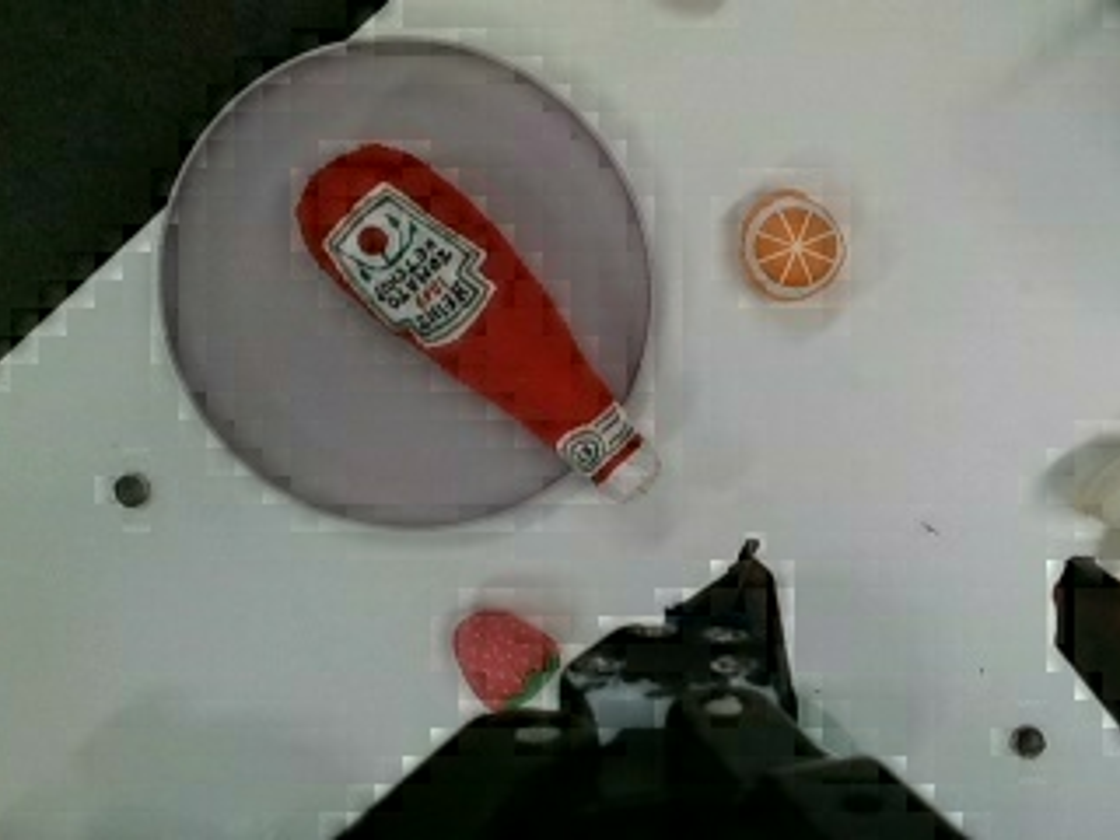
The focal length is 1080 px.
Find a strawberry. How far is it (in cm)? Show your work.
Pixel: (505, 659)
Edges: (464, 616), (538, 691)
Size in pixels = √((538 - 464)² + (691 - 616)²) = 105 px
True size ≈ 5.3 cm
Depth = focal length × true size / size in pixels = 1080 × 5.3 / 105 = 54.5 cm
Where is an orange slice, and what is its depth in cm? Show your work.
Pixel: (792, 246)
Edges: (792, 190), (792, 299)
Size in pixels = 299 - 190 = 109 px
True size ≈ 5.5 cm
Depth = focal length × true size / size in pixels = 1080 × 5.5 / 109 = 54.5 cm
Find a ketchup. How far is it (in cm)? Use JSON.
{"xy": [470, 320], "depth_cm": 49.5}
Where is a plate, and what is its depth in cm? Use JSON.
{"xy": [271, 421], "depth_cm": 54.0}
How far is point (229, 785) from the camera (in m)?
0.552
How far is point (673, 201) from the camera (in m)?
0.558
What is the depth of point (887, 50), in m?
0.559
